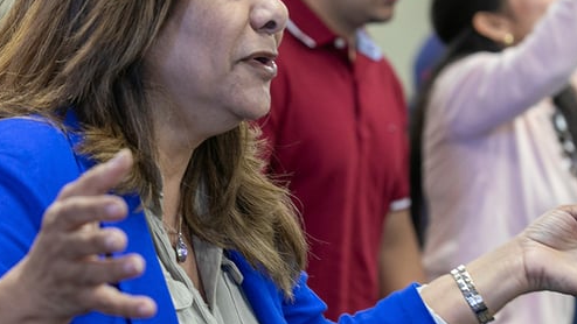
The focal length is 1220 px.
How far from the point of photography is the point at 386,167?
2498 mm

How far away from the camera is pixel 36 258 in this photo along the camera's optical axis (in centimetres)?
102

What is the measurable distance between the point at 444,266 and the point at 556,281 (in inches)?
46.8

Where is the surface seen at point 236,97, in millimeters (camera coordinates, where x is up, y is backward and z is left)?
(77, -1445, 62)

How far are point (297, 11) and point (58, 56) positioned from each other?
3.81 ft

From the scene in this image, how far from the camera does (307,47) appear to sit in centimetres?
245

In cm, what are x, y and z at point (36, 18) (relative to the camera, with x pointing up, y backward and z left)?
(17, -139, 29)

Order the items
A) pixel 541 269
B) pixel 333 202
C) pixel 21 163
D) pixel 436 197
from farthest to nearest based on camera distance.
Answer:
pixel 436 197 → pixel 333 202 → pixel 541 269 → pixel 21 163

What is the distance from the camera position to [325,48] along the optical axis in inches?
97.6

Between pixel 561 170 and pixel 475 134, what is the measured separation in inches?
8.6

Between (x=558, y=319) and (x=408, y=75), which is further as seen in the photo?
(x=408, y=75)

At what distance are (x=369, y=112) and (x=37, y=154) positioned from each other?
1292 millimetres

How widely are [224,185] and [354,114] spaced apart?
88cm

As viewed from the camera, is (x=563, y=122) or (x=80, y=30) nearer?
(x=80, y=30)

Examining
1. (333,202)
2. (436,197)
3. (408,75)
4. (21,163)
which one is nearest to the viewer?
(21,163)

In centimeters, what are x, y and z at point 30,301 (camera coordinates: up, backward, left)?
(-12, -103, 22)

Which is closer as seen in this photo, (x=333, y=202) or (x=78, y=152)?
(x=78, y=152)

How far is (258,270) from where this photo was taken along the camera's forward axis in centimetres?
159

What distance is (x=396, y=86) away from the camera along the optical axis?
105 inches

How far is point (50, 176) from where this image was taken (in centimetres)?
127

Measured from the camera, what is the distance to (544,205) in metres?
2.67

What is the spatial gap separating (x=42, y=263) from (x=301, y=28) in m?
1.50

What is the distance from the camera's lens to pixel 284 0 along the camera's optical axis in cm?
252
